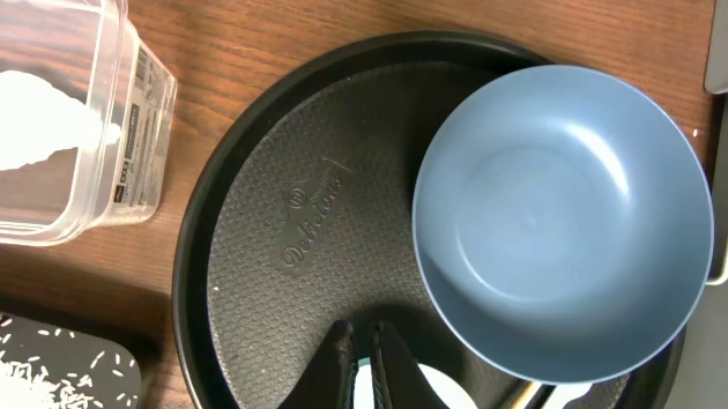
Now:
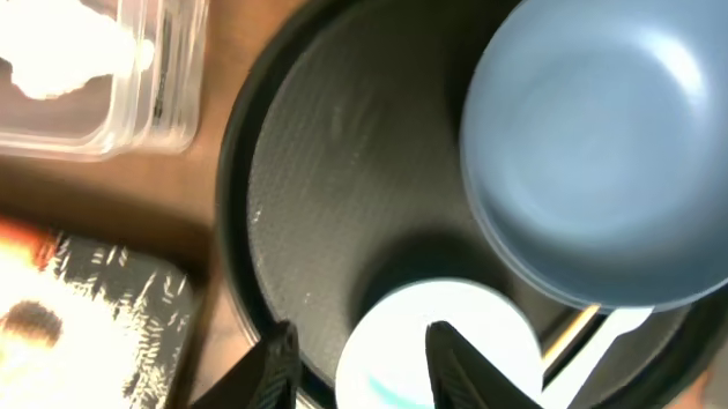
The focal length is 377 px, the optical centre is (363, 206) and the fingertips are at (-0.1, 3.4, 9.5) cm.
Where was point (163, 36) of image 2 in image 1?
[129, 124]
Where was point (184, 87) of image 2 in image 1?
[148, 169]
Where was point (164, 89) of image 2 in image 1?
[126, 176]
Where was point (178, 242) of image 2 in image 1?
[131, 316]
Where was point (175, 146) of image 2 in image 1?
[136, 220]
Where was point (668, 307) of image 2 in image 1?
[606, 379]
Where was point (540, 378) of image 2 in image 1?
out of view
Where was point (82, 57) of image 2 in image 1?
[48, 134]
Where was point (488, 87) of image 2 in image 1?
[439, 167]
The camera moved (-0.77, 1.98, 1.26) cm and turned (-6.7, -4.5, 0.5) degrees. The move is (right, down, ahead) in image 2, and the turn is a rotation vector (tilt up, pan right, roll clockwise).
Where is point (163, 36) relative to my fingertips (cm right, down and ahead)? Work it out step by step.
Match in image 1: (129, 124)
Lens distortion: small
Without the rotation = (129, 124) rotated by (6.7, 4.5, -0.5) degrees = (161, 83)
Shift in y = 83 - 36 = 47 px
Pixels from centre = 83 - 206 = -123 px
Depth = (focal length * move down - pixels from centre * move ahead) / shift = (377 * 1.98 - (-123) * 1.26) / 47 = (746.46 - (-154.98)) / 47 = 901.44 / 47 = 19.2 cm
Right of the camera: about -10.3 cm
Down from the camera: about -8.8 cm
Offset = (right, down, depth) - fingertips = (-10.3, -8.8, 19.2) - (-0.1, 3.4, 9.5) = (-10.2, -12.2, 9.7) cm
Is that point where the fingertips would close? no
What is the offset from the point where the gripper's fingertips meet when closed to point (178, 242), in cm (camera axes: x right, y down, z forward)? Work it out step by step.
Match in image 1: (131, 316)
Lens distortion: small
Without the rotation = (131, 316) rotated by (6.7, 4.5, -0.5) degrees = (176, 268)
Shift in y = 268 - 242 = 26 px
Pixels from centre = 268 - 206 = 62 px
Depth = (focal length * move down - pixels from centre * move ahead) / shift = (377 * 1.98 - 62 * 1.26) / 26 = (746.46 - 78.12) / 26 = 668.34 / 26 = 25.7 cm
Right of the camera = (x - centre x) * depth / focal length = (178 - 363) * 25.7 / 377 = -12.6 cm
Down from the camera = (y - centre y) * depth / focal length = (242 - 206) * 25.7 / 377 = 2.5 cm
Offset = (right, down, depth) - fingertips = (-12.6, 2.5, 25.7) - (-0.1, 3.4, 9.5) = (-12.5, -0.9, 16.2) cm
Is that point where the fingertips would close? no
